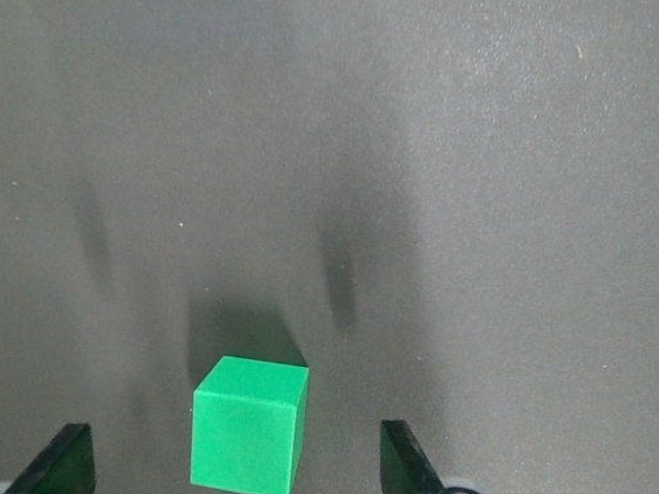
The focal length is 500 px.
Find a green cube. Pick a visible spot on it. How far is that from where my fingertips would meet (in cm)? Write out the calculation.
Where the fingertips would meet: pixel (238, 456), depth ≈ 16.4 cm
Green cube: pixel (249, 402), depth ≈ 16.6 cm
Forward = object depth - fingertip depth = 16.6 - 16.4 = 0.2 cm
Right of the fingertips ≈ 0.4 cm
Down from the fingertips ≈ -1.7 cm
Straight-line distance = √(forward² + right² + down²) = √(0.2² + 0.4² + (-1.7)²) = 1.8 cm
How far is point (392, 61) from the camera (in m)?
0.17
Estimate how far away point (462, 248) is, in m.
0.17
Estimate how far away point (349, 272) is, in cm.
18.4
